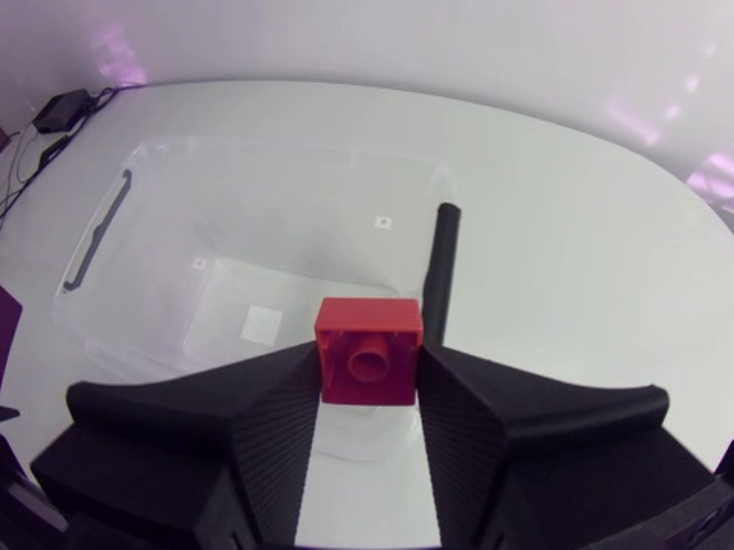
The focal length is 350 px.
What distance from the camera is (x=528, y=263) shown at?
0.374 m

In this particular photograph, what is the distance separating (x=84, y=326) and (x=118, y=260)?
0.111 meters

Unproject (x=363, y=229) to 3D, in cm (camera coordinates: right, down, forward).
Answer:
(-0.3, -3.9, 29.9)

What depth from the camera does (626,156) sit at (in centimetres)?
44.2

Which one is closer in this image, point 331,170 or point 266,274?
point 331,170

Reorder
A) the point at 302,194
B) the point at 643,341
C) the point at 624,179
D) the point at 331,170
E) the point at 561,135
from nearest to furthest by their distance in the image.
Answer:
the point at 331,170 → the point at 302,194 → the point at 643,341 → the point at 624,179 → the point at 561,135

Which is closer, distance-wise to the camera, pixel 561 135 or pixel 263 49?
pixel 561 135

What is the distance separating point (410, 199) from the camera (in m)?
0.252

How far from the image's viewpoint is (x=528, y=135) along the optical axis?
1.522 feet

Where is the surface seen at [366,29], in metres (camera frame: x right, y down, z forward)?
(-0.003, -0.378, 0.440)

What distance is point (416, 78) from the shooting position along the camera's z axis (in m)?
0.505

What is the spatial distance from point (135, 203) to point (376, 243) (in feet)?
1.348

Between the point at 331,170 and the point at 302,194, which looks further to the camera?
the point at 302,194

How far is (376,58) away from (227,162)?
0.374 m

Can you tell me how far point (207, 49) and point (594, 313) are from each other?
2.557 ft

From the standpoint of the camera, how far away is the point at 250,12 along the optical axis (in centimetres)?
44.0

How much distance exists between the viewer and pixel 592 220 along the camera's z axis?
0.393m

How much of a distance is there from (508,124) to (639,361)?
392 millimetres

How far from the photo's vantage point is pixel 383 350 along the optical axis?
3.82 inches

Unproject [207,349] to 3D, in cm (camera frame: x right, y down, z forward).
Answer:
(-17.8, 8.4, 35.4)

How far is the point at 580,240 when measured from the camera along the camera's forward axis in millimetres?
382

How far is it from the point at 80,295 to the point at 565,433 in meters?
0.581

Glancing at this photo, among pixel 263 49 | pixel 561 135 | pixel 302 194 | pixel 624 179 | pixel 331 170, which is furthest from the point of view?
pixel 263 49
